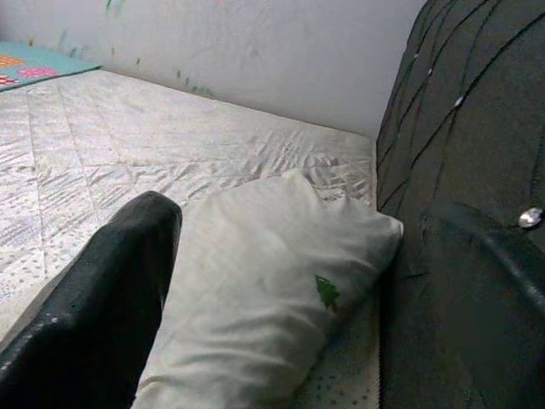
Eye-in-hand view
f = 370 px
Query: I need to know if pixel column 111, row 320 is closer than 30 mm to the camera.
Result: no
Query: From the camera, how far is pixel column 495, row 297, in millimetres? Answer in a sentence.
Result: In camera coordinates, pixel column 495, row 297 has a depth of 71 mm.
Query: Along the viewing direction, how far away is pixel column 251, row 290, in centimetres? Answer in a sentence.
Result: The z-distance from the camera to pixel column 251, row 290 is 43.0 cm.
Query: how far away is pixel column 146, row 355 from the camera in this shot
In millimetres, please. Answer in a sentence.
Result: The camera is separated from pixel column 146, row 355 by 80 mm.
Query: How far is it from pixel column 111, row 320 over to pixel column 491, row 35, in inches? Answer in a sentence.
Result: Measured in 3D, the distance from pixel column 111, row 320 to pixel column 491, row 35 is 23.0 in.
